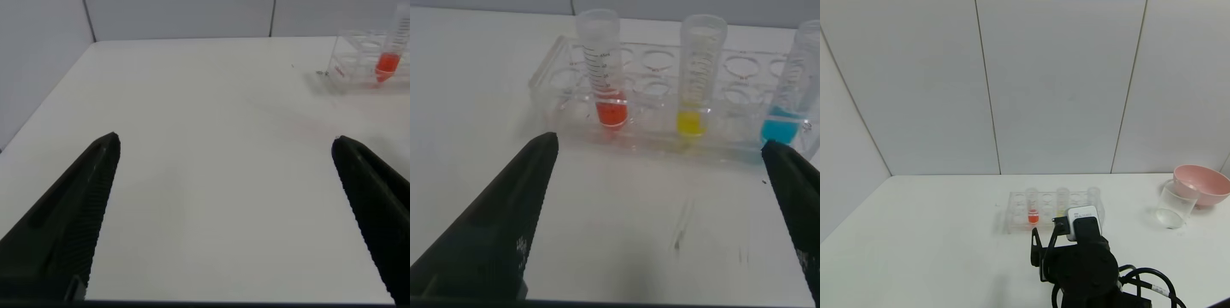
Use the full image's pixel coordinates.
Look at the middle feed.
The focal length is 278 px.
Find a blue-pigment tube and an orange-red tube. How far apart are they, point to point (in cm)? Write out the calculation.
Blue-pigment tube: at (797, 86), depth ≈ 19.7 cm
Orange-red tube: at (605, 73), depth ≈ 21.3 cm
Difference across the image ≈ 14.0 cm
Depth difference = 21.3 - 19.7 = 1.6 cm
Distance = √(difference across the image² + depth difference²) = √(14.0² + 1.6²) = 14.1 cm
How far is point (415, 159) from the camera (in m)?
0.291
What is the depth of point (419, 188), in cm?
26.9
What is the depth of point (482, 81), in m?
0.366
